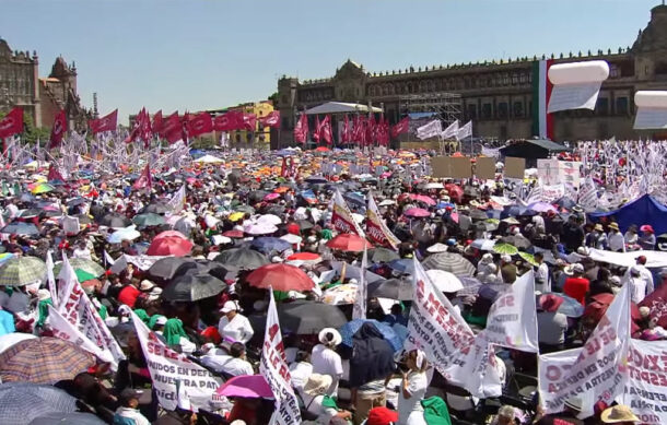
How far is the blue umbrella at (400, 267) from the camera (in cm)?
994.5
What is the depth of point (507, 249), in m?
10.66
